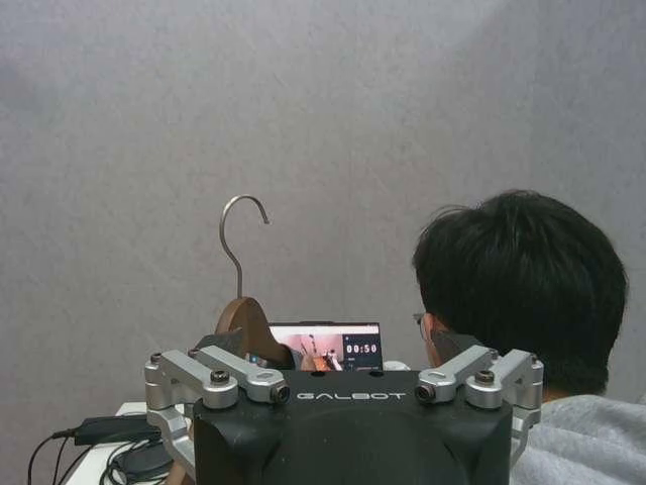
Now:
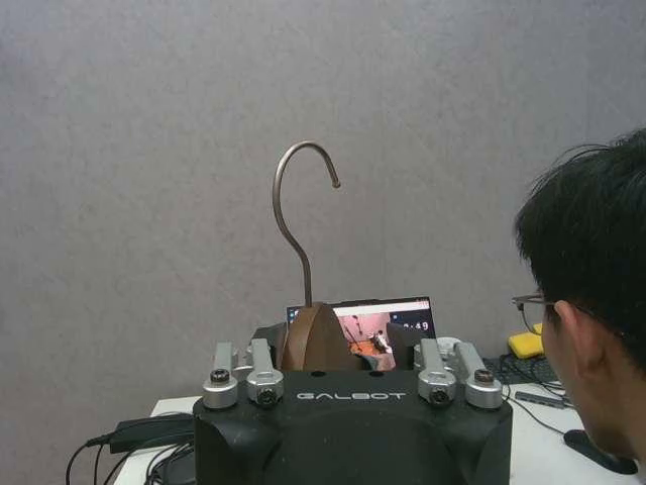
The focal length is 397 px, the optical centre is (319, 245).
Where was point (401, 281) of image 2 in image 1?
[358, 308]
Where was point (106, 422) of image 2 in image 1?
[71, 420]
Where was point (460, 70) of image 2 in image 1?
[421, 126]
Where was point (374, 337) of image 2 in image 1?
[327, 356]
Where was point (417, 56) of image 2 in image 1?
[384, 111]
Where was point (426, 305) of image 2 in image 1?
[376, 330]
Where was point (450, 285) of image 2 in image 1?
[402, 315]
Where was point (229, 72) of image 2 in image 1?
[218, 111]
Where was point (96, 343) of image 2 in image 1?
[70, 344]
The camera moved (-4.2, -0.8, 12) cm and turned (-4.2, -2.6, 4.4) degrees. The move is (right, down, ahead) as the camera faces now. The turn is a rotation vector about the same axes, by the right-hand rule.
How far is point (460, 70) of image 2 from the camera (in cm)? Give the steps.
Match in image 1: (421, 126)
Lens distortion: small
Without the rotation = (421, 126) rotated by (4.2, 2.6, -4.4) degrees = (432, 83)
Parallax in x = 432 - 460 = -28 px
Pixels from centre = 432 - 319 = 113 px
Depth = (focal length · move right - pixels from centre · move ahead) / parallax = (397 · (-4.2) - 113 · 12) / (-28) = (-1667.4 - 1356) / (-28) = -3023.4 / (-28) = 108.0 cm
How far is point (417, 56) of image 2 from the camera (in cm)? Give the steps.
Match in image 1: (384, 111)
Lens distortion: small
Without the rotation = (384, 111) rotated by (4.2, 2.6, -4.4) degrees = (393, 71)
Parallax in x = 393 - 417 = -24 px
Pixels from centre = 393 - 319 = 74 px
Depth = (focal length · move right - pixels from centre · move ahead) / parallax = (397 · (-4.2) - 74 · 12) / (-24) = (-1667.4 - 888) / (-24) = -2555.4 / (-24) = 106.5 cm
